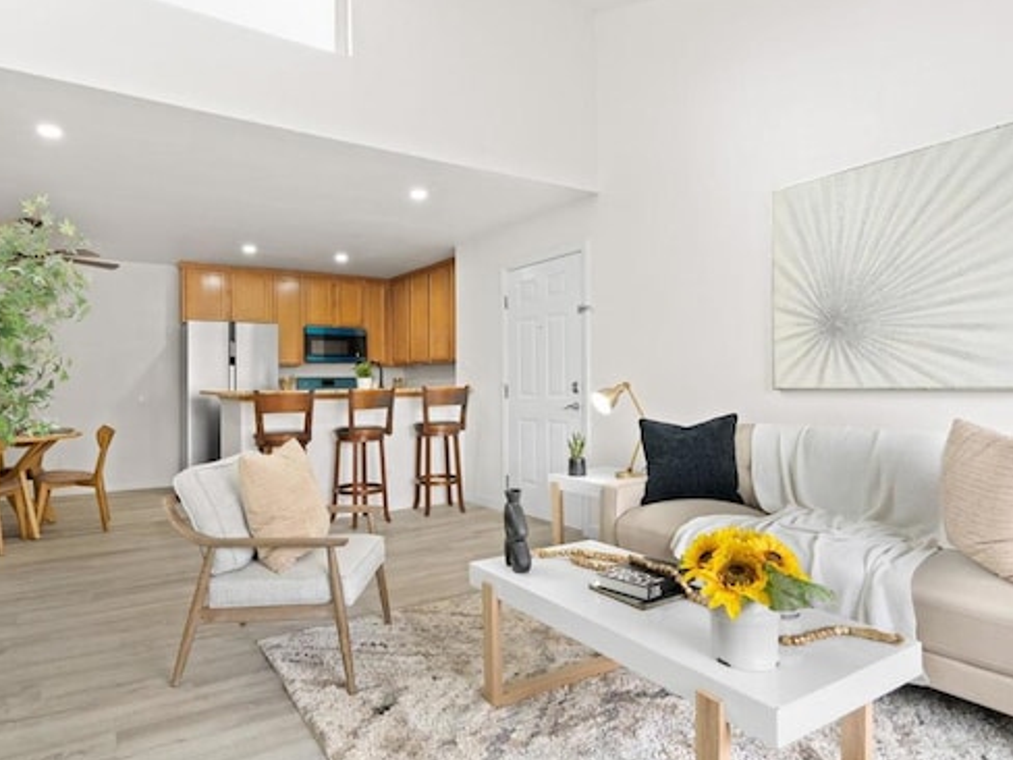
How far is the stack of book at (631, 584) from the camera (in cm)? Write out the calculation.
Edges: (597, 573), (676, 595)
Actual size: about 24.1 cm
Size in the image = sqrt((676 - 597)^2 + (595 - 573)^2) = 82 px
Focal length: about 610 px
Distance from the camera = focal length * actual size / size in the image = 610 * 24.1 / 82 = 179.3 cm
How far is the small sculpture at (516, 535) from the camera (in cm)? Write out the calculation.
Edges: (511, 487), (518, 573)
Actual size: about 29.2 cm
Size in the image = sqrt((518 - 511)^2 + (573 - 487)^2) = 86 px
Distance from the camera = focal length * actual size / size in the image = 610 * 29.2 / 86 = 207.1 cm
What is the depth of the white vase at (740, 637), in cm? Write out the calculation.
Edges: (711, 635), (779, 635)
Actual size: about 15.1 cm
Size in the image = 779 - 711 = 68 px
Distance from the camera = focal length * actual size / size in the image = 610 * 15.1 / 68 = 135.5 cm
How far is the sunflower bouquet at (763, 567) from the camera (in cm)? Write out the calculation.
Edges: (678, 562), (829, 594)
Actual size: about 33.2 cm
Size in the image = sqrt((829 - 678)^2 + (594 - 562)^2) = 154 px
Distance from the camera = focal length * actual size / size in the image = 610 * 33.2 / 154 = 131.5 cm
